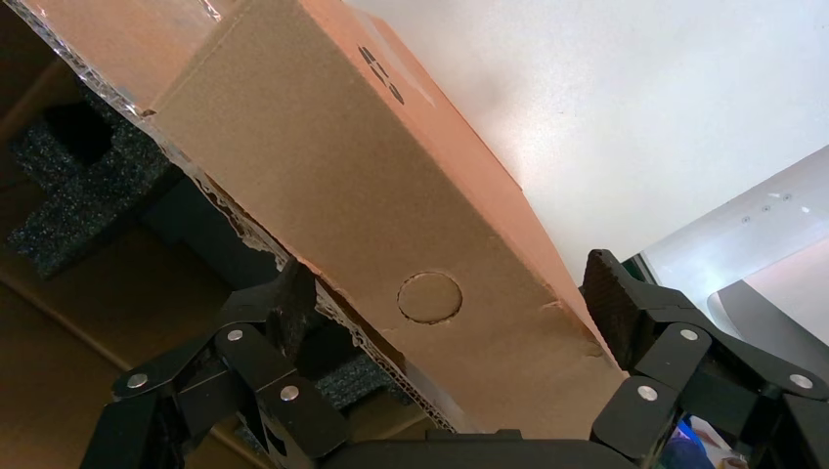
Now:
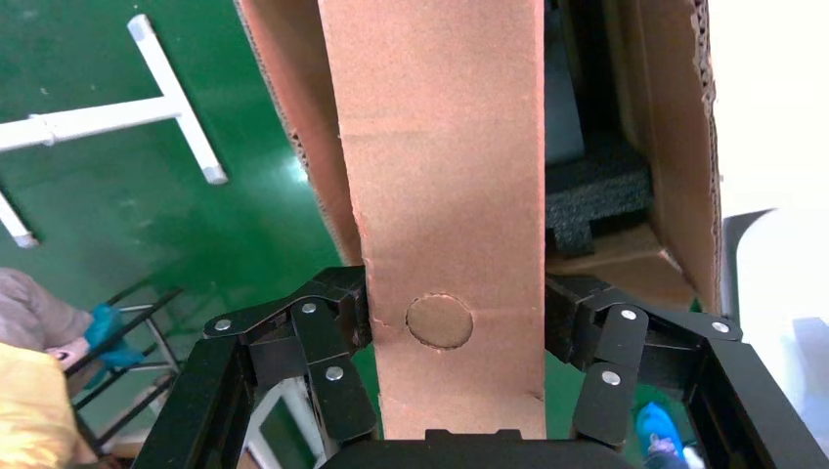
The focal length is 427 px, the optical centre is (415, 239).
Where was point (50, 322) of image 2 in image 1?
out of view
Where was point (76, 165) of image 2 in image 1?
out of view
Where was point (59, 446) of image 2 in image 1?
out of view
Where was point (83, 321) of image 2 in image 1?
out of view
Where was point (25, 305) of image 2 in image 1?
out of view
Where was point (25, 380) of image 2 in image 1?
out of view
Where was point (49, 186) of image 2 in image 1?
out of view
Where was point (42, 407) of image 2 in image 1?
out of view
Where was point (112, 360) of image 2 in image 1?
out of view
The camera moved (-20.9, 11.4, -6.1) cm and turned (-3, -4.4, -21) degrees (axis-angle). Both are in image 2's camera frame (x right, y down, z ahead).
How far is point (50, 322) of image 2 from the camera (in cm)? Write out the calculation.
Same point in image 1: out of view, so can't triangulate
Estimated depth ≈ 133.5 cm
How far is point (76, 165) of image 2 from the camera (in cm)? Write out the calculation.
Same point in image 1: out of view, so can't triangulate
Estimated depth ≈ 165.3 cm
